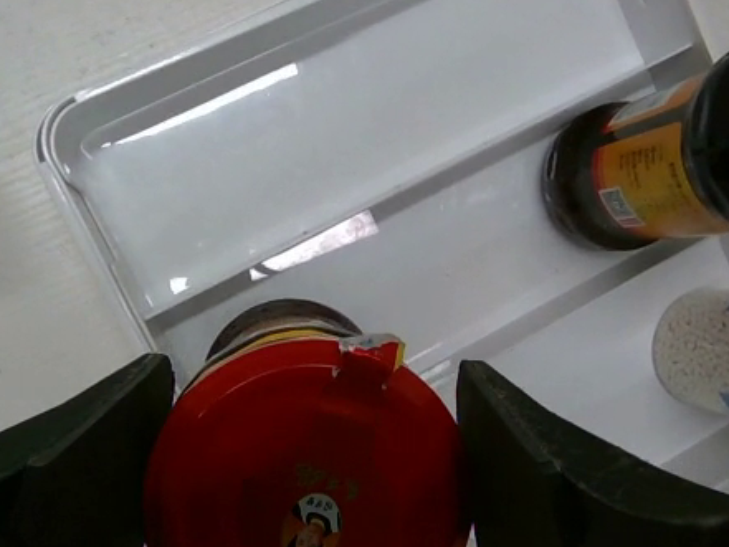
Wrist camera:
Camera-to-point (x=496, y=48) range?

~306 mm

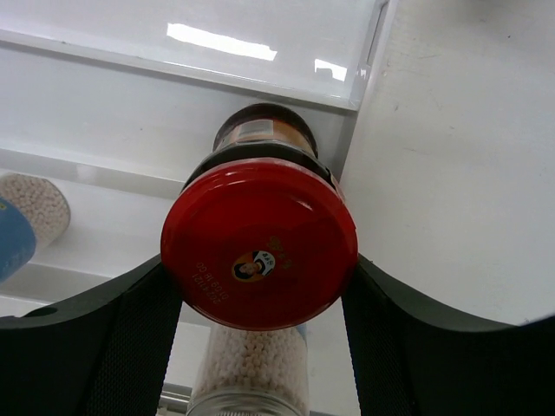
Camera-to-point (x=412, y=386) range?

~68 mm

